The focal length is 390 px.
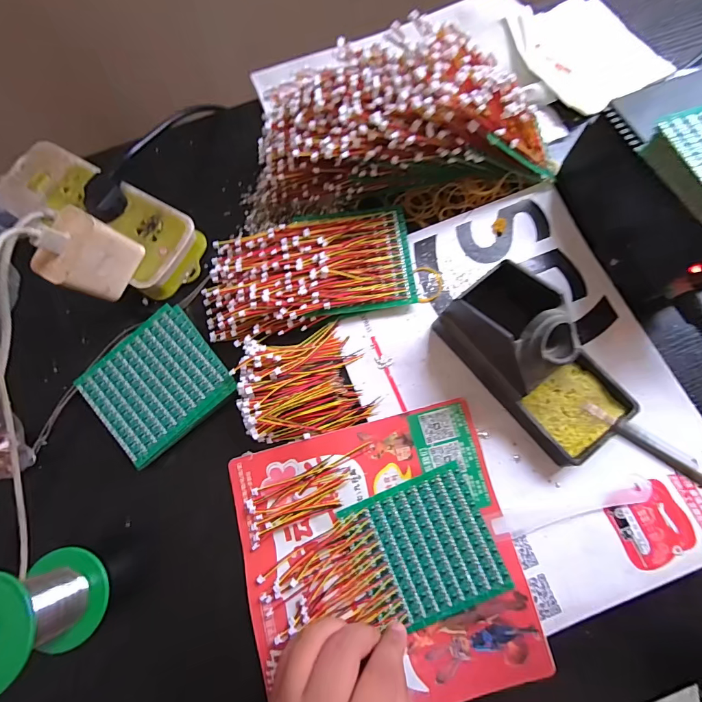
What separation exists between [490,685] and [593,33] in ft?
1.91

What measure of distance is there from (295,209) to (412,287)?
134 millimetres

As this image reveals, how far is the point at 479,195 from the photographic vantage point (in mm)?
352

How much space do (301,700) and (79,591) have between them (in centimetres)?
18.3

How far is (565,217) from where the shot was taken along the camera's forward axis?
1.170 feet

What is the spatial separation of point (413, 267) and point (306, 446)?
0.18m

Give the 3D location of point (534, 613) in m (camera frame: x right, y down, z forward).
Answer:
(0.128, 0.183, 0.272)

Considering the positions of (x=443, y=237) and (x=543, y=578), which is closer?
(x=543, y=578)

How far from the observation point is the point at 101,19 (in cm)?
67.0

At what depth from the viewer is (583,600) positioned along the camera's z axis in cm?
27.7

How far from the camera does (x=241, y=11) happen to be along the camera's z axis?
2.538 feet

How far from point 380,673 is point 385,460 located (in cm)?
13.0

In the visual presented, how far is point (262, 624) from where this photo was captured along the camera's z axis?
0.914 ft

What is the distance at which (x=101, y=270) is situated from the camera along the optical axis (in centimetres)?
29.3

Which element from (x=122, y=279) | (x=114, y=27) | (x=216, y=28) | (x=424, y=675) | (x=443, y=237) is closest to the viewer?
(x=424, y=675)

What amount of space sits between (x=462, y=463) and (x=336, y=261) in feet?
0.64

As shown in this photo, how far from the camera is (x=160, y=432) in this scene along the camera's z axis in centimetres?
30.7

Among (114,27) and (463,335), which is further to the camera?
(114,27)

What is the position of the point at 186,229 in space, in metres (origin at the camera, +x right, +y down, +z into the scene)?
(-0.142, -0.104, 0.334)

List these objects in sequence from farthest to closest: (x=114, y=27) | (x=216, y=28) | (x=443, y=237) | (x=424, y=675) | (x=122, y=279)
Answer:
(x=216, y=28) > (x=114, y=27) > (x=443, y=237) > (x=122, y=279) > (x=424, y=675)

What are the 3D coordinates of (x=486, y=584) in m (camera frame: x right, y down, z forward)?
(0.096, 0.166, 0.277)

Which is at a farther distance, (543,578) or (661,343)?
(661,343)

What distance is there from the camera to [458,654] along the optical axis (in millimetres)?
273
